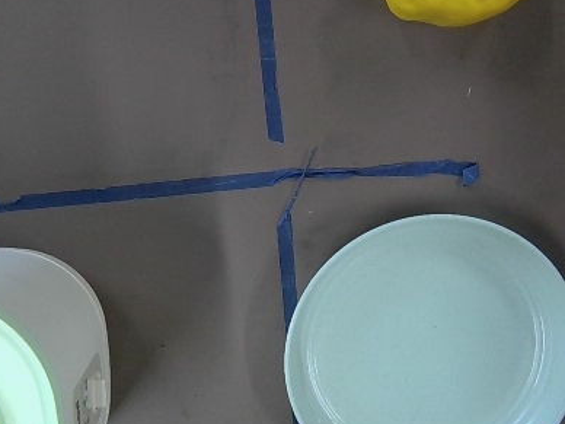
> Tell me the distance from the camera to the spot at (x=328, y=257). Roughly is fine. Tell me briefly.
The depth is 461 mm.
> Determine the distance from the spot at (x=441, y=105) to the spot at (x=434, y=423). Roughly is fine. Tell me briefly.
Close to 222 mm.
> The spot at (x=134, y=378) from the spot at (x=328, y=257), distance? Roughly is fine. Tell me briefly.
Around 161 mm.
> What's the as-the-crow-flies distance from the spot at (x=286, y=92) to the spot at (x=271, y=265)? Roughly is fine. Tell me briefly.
Approximately 116 mm.
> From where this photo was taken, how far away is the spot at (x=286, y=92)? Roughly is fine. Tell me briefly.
The spot at (x=286, y=92) sits about 444 mm away.
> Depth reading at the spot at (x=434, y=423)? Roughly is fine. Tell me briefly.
It's 474 mm away.
